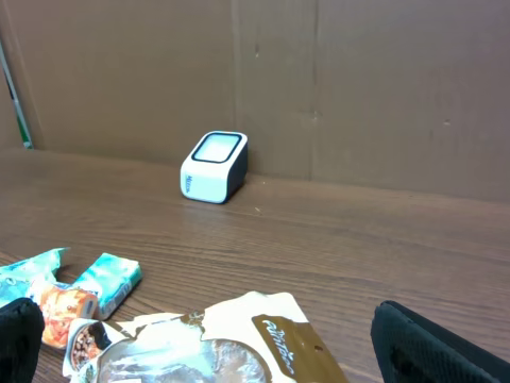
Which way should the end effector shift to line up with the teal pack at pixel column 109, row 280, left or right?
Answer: From what I can see, left.
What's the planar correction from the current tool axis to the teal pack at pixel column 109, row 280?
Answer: Move 109 mm left and 172 mm down.
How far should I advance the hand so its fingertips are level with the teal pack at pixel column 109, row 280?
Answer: Something like 225 mm.
